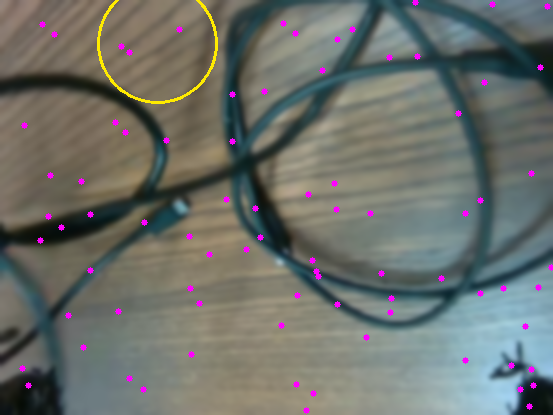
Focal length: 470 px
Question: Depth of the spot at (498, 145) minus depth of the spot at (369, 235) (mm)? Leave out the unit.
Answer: -36

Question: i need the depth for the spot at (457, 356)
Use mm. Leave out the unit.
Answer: 209

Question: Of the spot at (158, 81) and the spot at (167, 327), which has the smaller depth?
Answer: spot at (158, 81)

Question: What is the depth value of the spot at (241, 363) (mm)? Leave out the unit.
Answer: 271

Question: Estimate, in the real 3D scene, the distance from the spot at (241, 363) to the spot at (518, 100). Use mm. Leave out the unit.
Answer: 198

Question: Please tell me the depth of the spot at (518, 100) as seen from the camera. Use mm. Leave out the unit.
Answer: 162

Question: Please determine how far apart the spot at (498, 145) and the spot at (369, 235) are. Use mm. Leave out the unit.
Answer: 64

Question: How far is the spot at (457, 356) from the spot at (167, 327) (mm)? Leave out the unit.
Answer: 168

